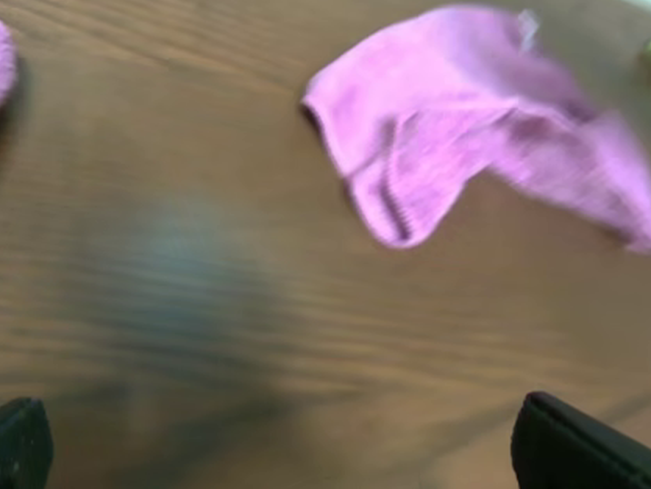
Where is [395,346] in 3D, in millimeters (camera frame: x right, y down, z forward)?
(33, 49, 251)

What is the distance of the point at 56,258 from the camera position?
0.200 meters

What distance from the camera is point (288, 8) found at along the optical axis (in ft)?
1.189

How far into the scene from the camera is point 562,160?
34.1 cm

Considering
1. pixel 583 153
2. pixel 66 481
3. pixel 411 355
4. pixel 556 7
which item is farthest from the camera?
pixel 556 7

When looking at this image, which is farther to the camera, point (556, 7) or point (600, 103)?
point (556, 7)

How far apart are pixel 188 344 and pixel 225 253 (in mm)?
49

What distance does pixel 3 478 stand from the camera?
3.05 inches

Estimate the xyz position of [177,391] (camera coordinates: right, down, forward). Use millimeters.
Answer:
(-59, 58, 195)

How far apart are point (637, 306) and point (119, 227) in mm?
324

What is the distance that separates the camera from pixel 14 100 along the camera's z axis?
22.9 centimetres

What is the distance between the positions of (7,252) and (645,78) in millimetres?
624

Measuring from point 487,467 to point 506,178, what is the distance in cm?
19.9

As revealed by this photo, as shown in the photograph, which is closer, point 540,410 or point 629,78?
point 540,410

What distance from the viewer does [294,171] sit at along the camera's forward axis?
0.283 meters

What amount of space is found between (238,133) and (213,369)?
135 millimetres

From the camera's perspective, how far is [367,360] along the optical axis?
0.240 metres

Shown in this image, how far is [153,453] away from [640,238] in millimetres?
356

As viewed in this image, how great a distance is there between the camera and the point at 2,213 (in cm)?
19.9

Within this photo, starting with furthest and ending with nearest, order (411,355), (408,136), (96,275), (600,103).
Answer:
1. (600,103)
2. (408,136)
3. (411,355)
4. (96,275)

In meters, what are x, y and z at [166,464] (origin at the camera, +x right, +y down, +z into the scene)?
(-0.058, 0.080, 0.180)

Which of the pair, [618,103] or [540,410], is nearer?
[540,410]

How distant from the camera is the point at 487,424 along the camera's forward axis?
25.0 cm
